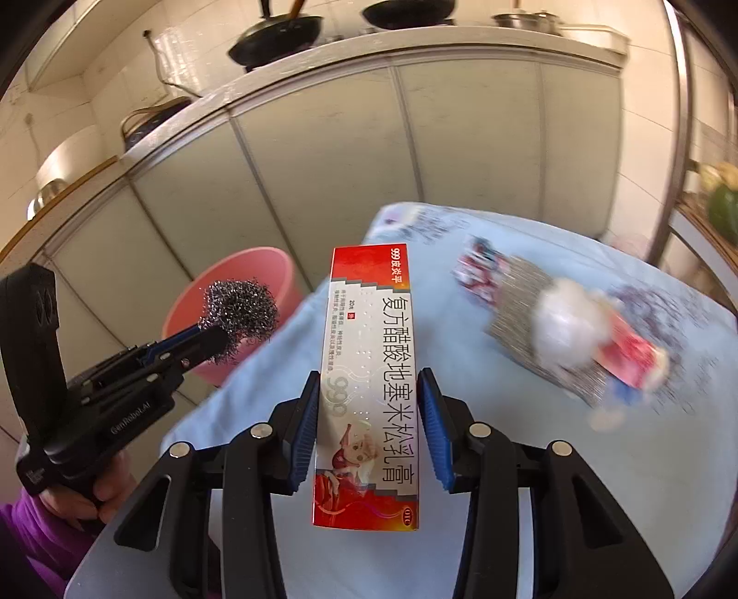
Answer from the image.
> Tell me the distance from the viewpoint to point (x=348, y=234). Give it in cm. Just the number.
78.3
> Report the point-to-point distance between point (x=348, y=234) and point (x=374, y=325). Give it in cm. Just the number.
69.4
> Estimate the camera's range to point (x=549, y=259). Give it in cm. Just the number.
25.8
> depth from camera for point (x=413, y=208)
Give it in cm. Just the number.
36.3
> Work out whether point (x=174, y=248) or point (x=374, y=325) is the more distant one.
point (x=174, y=248)
> Does point (x=523, y=113) fall at a range of less than 29 centimetres from the camera? (yes/no)
no
